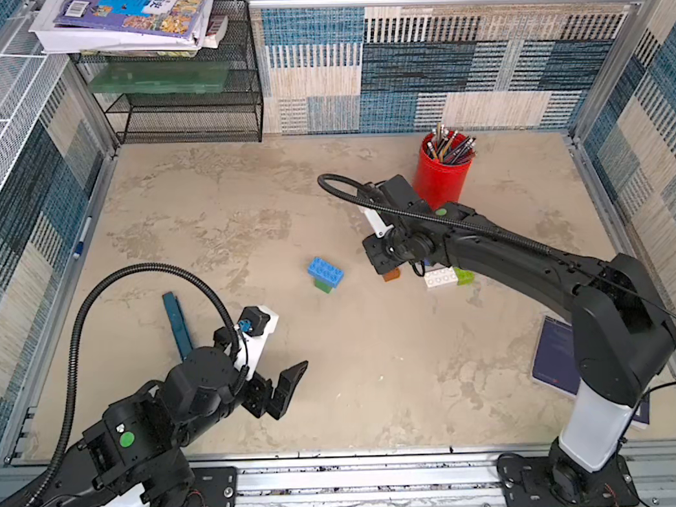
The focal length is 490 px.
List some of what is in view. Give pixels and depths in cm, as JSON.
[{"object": "stack of books", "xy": [116, 8], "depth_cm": 80.6}, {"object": "green folder on shelf", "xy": [102, 77], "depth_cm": 100.4}, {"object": "black wire mesh shelf", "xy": [210, 92], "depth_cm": 96.1}, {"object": "pens in cup", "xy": [450, 147], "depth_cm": 103.9}]
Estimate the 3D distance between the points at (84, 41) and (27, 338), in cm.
56.3
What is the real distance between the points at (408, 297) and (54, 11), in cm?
81.0
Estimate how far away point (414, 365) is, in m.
0.877
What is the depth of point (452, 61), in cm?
112.0
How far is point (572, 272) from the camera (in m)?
0.518
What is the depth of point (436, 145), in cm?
98.8
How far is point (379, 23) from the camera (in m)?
1.037
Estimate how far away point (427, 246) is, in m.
0.650
